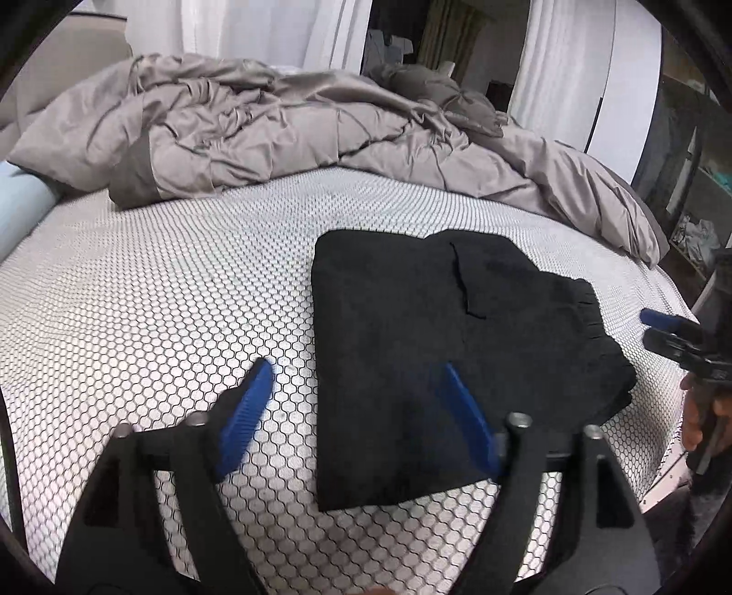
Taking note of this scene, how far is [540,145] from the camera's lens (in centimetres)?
61.6

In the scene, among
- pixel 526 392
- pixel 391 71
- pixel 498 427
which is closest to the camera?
pixel 498 427

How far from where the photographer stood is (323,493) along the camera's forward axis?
144 millimetres

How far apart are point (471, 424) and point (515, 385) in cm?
16.8

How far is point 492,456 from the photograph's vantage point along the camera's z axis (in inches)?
2.47

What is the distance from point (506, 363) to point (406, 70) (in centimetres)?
92.6

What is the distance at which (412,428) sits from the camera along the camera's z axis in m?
0.17

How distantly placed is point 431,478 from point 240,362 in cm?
17.3

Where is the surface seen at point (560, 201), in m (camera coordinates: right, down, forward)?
(0.587, -0.255, 0.622)

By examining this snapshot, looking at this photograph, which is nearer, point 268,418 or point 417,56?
point 268,418

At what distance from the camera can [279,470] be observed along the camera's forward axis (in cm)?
15.6

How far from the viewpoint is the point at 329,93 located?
1.936 ft

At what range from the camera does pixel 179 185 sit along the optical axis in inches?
16.11

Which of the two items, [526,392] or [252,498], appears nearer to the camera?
[252,498]

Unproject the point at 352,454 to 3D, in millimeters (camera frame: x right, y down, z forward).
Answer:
(-4, 110, 161)

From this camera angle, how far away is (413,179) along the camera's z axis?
0.64 metres

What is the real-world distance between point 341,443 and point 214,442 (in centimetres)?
12.3
